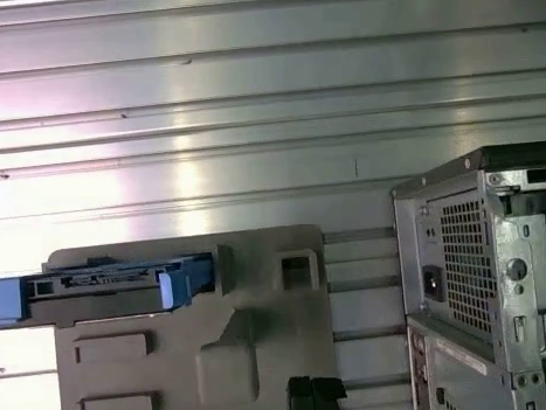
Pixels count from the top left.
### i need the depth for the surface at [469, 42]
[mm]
385 millimeters from the camera.

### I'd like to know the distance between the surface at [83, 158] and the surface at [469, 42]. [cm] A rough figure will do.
It comes to 33 centimeters.

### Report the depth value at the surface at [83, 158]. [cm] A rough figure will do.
Approximately 38 centimeters.

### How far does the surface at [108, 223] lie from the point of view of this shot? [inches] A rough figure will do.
Somewhere near 15 inches.

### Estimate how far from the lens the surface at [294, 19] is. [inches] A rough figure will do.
That's 15 inches.

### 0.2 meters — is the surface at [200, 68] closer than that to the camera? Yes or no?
no

